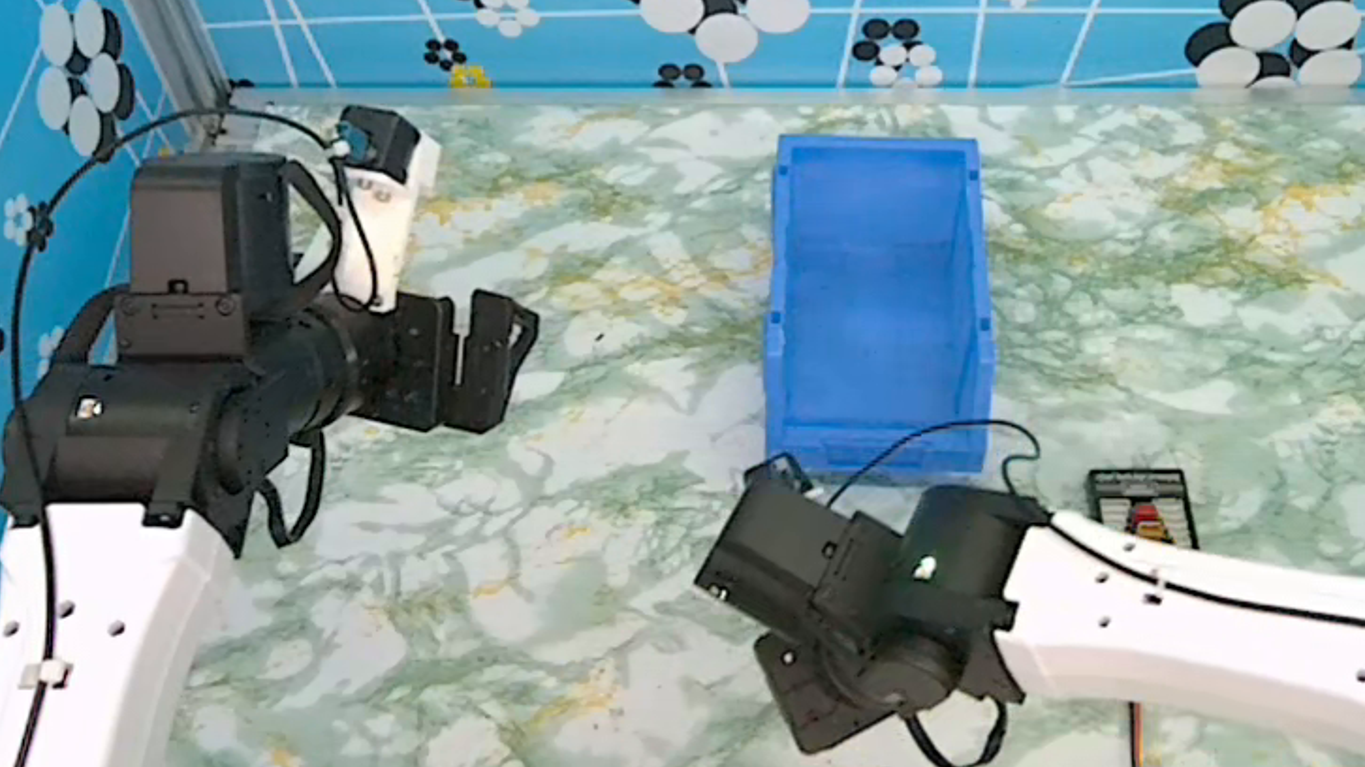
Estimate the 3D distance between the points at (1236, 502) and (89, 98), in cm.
91.9
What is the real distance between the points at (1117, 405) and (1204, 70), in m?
0.371
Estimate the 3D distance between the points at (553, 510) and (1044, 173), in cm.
49.4
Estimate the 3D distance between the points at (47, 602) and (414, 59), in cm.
83.8
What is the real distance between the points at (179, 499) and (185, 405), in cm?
3.7
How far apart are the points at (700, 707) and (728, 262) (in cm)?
35.7
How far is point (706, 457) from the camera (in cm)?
99.9
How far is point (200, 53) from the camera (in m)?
1.214
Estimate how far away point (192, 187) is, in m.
0.530
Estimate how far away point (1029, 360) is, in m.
1.050
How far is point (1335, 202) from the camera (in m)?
1.152
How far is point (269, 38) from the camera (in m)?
1.221
